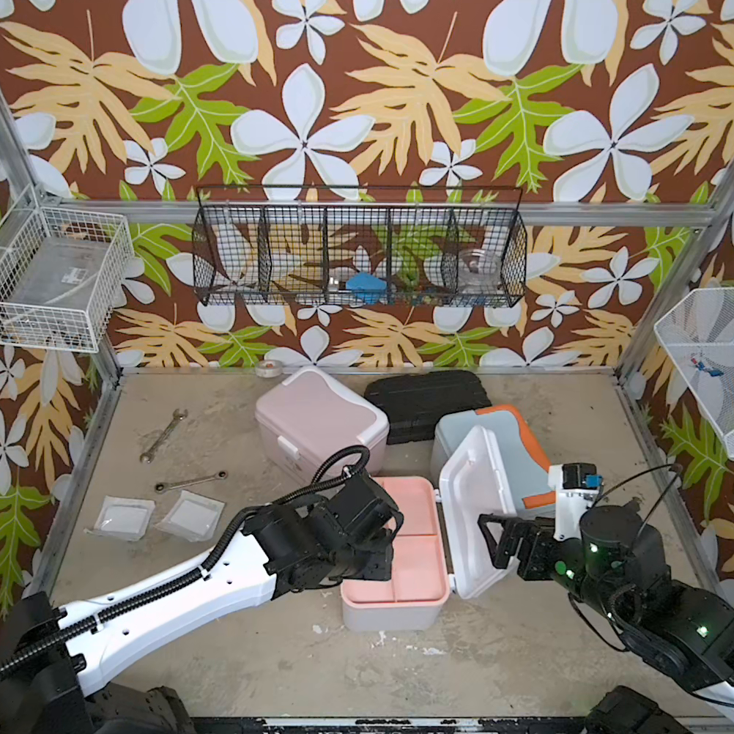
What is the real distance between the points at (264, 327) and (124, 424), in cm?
36.7
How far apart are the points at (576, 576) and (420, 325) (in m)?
0.710
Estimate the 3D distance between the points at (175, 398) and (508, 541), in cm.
82.2
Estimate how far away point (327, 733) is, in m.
0.778
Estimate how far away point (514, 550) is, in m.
0.637
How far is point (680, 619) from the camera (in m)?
0.497
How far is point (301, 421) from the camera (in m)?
0.943
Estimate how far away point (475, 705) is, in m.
0.800
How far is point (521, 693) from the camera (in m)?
0.813
